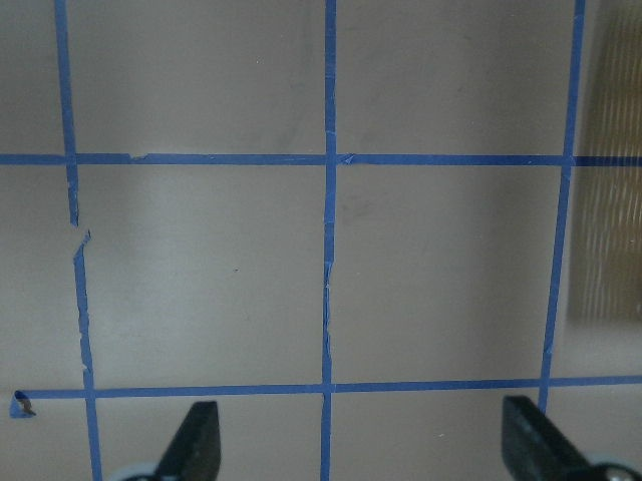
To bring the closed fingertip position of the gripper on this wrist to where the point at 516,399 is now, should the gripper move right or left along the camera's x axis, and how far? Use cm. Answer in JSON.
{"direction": "right", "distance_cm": 4.6}

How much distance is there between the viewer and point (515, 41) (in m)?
0.436

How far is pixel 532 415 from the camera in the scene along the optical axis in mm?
130

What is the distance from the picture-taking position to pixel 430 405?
0.502 meters

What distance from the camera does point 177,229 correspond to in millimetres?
448

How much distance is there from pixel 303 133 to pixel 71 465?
0.418 meters

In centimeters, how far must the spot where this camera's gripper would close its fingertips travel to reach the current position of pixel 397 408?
36.8

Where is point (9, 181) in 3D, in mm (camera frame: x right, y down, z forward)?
(-290, -56, 430)

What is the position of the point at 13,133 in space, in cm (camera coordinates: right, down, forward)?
(-28.2, -9.9, 42.3)

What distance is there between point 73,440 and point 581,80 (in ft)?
2.043

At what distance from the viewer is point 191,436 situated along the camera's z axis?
4.83 inches

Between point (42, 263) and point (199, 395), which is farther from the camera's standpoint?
point (199, 395)

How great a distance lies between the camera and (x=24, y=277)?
44.5 cm

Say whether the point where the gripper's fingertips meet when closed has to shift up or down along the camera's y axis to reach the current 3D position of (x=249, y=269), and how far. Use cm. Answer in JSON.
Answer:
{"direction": "up", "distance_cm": 3.1}

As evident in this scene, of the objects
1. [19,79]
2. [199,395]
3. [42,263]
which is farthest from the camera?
[199,395]

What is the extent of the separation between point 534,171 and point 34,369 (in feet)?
1.753

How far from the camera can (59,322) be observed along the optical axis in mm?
456

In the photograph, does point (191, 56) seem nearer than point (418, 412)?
Yes

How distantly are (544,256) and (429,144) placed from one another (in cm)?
16.7

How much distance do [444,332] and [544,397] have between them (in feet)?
0.458

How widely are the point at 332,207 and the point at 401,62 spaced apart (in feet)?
0.492

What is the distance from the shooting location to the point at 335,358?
1.591 ft

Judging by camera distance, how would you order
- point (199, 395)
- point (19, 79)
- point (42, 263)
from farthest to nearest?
point (199, 395), point (42, 263), point (19, 79)

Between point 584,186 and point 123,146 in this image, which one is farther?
point 584,186

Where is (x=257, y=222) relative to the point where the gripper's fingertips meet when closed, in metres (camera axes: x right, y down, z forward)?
(-0.075, -0.076, 0.292)

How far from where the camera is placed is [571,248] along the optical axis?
0.478 meters

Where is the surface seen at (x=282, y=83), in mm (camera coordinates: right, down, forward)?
(-37, -146, 430)
